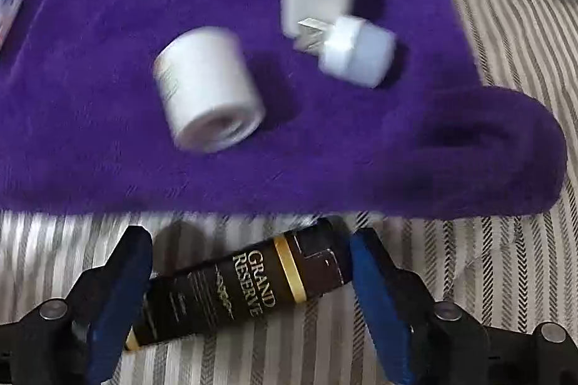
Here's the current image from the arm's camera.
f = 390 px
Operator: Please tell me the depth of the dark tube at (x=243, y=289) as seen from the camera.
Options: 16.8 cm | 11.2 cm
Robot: 11.2 cm
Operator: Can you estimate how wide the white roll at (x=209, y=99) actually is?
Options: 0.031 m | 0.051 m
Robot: 0.031 m
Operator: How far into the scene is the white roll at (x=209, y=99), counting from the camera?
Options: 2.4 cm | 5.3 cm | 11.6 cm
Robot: 11.6 cm
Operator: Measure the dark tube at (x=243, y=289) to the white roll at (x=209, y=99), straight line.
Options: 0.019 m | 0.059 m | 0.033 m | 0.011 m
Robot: 0.059 m
